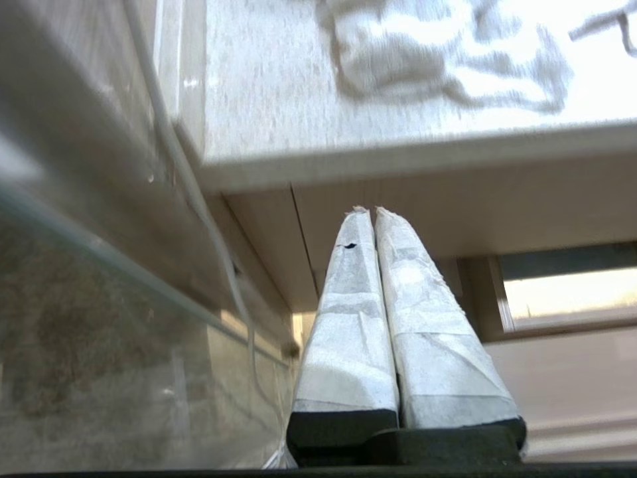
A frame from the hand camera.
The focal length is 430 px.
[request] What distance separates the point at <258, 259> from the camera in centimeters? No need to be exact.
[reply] The point at <258, 259> sits 51 centimeters from the camera.
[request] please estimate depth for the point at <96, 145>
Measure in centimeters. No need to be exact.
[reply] The distance between the lens and the point at <96, 145> is 19 centimeters.
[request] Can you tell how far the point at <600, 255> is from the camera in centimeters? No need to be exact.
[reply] The z-distance from the camera to the point at <600, 255> is 85 centimeters.
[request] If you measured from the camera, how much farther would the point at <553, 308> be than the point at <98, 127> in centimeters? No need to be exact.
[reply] Depth-wise, the point at <553, 308> exceeds the point at <98, 127> by 63 centimeters.
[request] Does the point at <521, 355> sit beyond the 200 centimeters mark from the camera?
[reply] no
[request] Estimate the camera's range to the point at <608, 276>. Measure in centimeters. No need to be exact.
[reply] The photo places the point at <608, 276> at a depth of 83 centimeters.
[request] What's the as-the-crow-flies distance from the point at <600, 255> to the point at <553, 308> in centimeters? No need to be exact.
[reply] The point at <553, 308> lies at a distance from the point at <600, 255> of about 16 centimeters.
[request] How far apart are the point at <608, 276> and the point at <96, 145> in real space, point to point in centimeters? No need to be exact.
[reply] Straight-line distance, the point at <608, 276> to the point at <96, 145>: 94 centimeters.
